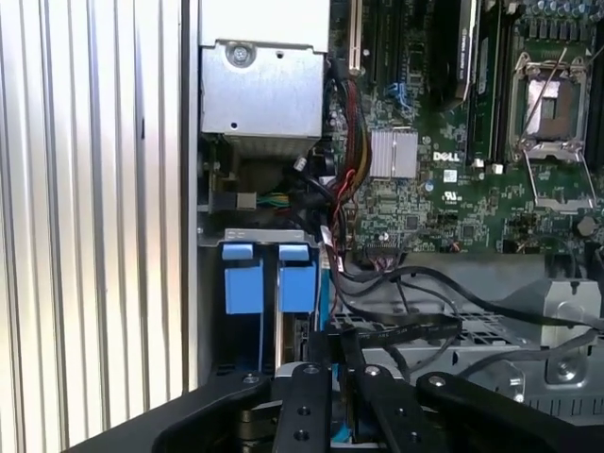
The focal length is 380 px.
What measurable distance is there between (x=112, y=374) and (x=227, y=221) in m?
0.229

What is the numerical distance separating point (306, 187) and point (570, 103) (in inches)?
11.06

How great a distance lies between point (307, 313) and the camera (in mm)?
220

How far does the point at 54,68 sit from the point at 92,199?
119 mm

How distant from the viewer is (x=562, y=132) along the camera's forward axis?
0.362 meters

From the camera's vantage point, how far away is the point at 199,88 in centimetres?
18.9

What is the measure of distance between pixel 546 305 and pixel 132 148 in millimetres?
378

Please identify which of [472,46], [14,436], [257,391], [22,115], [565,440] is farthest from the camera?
[14,436]

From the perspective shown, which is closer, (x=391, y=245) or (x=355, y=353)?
(x=355, y=353)

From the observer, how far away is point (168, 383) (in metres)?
0.364

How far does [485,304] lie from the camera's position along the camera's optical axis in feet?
1.152

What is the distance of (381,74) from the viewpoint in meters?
0.339

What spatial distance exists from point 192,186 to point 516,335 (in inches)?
11.42

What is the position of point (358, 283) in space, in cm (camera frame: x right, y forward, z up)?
(5.6, 36.9, -5.1)

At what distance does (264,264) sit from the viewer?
0.723ft

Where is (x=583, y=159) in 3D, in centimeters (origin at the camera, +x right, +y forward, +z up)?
(27.2, 35.6, 6.9)

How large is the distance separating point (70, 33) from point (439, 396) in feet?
1.303

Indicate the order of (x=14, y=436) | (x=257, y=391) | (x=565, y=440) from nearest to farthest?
(x=565, y=440) < (x=257, y=391) < (x=14, y=436)

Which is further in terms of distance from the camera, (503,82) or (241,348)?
(503,82)

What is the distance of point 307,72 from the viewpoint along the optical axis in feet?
0.634

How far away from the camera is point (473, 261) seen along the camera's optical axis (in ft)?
1.255

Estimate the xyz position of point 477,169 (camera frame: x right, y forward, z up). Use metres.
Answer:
(0.170, 0.360, 0.060)

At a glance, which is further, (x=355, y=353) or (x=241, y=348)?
(x=241, y=348)
